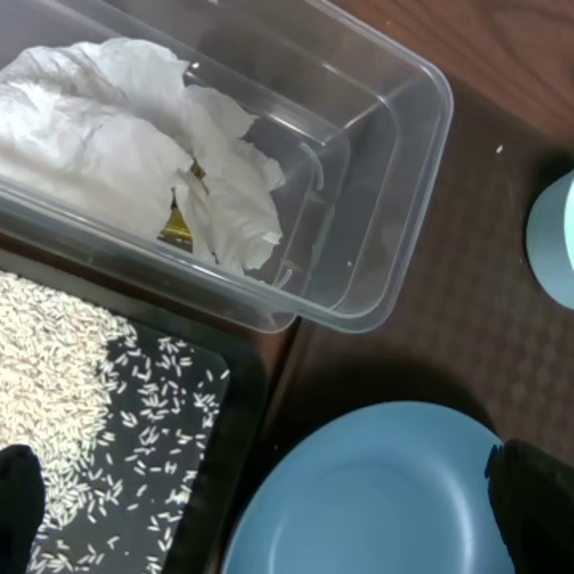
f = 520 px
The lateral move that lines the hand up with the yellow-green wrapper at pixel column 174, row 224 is 41 mm left.
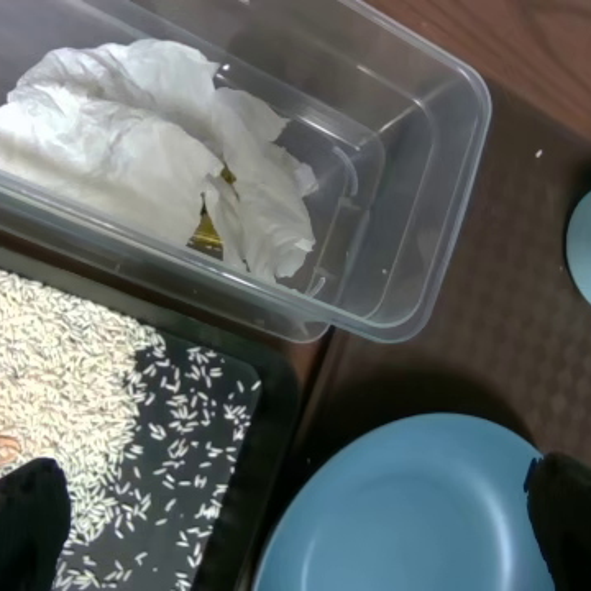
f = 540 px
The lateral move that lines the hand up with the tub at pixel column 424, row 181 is 66 mm right.
